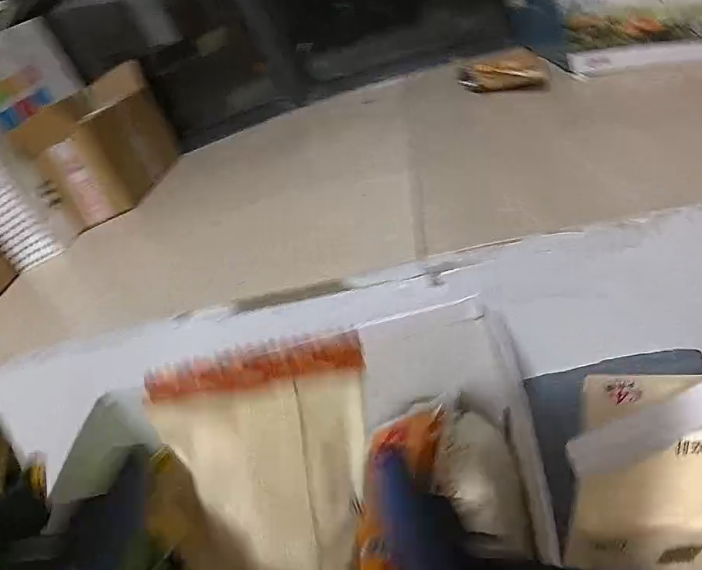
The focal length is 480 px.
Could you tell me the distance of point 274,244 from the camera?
1.282ft

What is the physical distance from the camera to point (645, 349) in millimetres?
312

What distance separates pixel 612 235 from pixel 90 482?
387 mm

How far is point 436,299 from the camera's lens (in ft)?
1.02

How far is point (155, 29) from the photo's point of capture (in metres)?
0.72

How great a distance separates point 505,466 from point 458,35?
693mm

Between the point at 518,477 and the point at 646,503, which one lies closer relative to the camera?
the point at 646,503

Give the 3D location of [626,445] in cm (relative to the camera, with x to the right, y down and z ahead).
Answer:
(11.9, 6.2, 16.7)

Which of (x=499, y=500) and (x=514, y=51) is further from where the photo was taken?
(x=514, y=51)

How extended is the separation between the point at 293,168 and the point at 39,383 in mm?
375

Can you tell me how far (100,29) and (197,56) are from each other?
0.21 meters

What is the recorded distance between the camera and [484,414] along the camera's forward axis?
30.2 cm

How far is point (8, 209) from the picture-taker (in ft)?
1.98

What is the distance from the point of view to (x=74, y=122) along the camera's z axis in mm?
575

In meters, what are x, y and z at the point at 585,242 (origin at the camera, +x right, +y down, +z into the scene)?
(0.148, -0.029, 0.273)

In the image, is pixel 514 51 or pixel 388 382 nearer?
pixel 388 382

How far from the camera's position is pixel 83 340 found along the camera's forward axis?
383 millimetres
